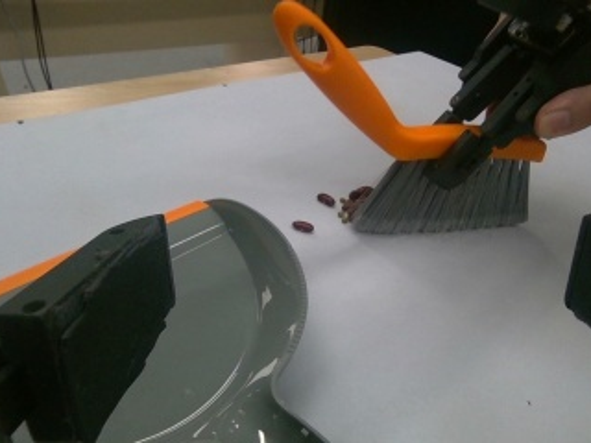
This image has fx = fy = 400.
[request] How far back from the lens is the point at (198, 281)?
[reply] The point at (198, 281) sits about 0.230 m away.
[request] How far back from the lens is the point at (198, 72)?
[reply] The point at (198, 72) sits about 0.525 m away.
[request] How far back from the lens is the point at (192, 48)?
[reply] The point at (192, 48) sits about 1.569 m away.
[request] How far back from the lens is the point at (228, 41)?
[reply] The point at (228, 41) sits about 1.632 m away.
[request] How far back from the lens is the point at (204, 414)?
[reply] The point at (204, 414) sits about 0.174 m away.
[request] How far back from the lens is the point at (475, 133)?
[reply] The point at (475, 133) sits about 0.235 m away.
